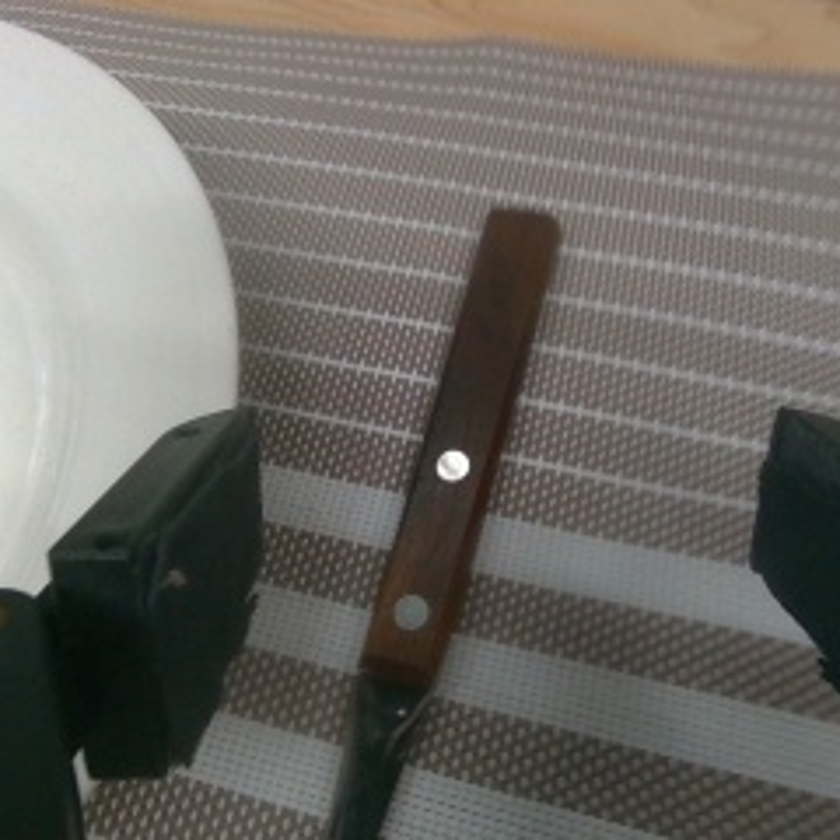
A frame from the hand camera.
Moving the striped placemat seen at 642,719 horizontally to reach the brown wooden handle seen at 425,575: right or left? left
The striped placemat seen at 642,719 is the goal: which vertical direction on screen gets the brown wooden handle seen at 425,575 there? down
